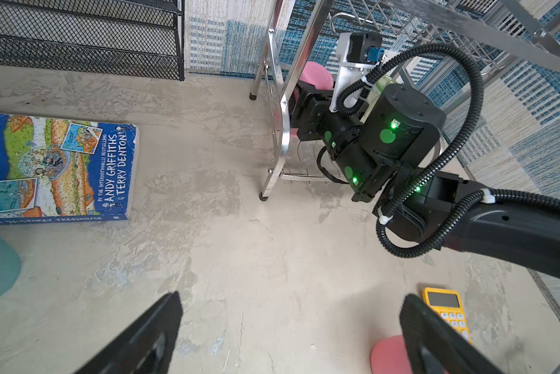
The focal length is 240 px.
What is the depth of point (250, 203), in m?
0.406
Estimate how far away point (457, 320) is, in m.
0.423
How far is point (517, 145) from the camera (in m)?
0.627
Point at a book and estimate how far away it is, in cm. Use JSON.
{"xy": [52, 169], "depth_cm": 30.1}
